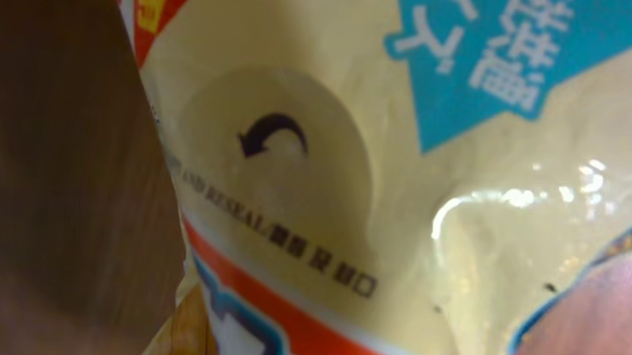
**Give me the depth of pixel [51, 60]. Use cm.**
20.4 centimetres

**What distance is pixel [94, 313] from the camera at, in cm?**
22.1 centimetres

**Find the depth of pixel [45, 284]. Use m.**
0.217 metres

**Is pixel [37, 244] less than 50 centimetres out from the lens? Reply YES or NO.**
YES

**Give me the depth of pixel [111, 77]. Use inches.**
8.2 inches

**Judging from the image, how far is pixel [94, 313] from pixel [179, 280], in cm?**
6.0 centimetres

